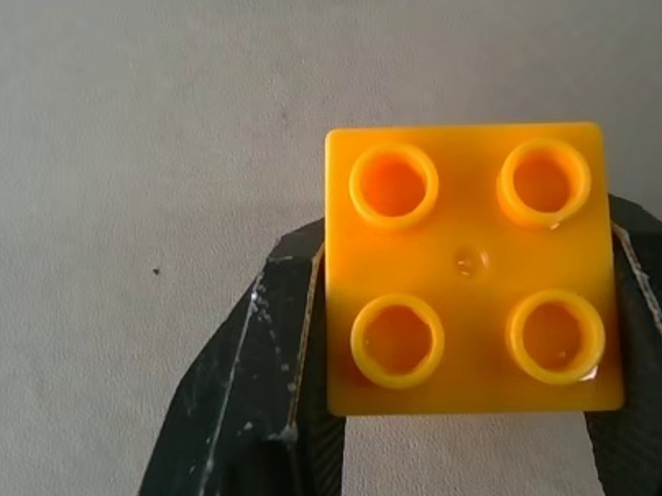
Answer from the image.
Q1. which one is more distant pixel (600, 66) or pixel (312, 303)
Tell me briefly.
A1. That's pixel (600, 66).

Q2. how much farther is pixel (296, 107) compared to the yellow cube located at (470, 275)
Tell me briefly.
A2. Estimated 1.6 inches.

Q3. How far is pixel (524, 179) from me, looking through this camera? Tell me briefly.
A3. 3.0 inches or so.

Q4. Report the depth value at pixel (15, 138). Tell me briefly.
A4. Around 5.0 inches.

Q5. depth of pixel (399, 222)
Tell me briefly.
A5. 2.9 inches or so.

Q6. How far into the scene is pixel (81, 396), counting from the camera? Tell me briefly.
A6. It's roughly 4.4 inches from the lens.

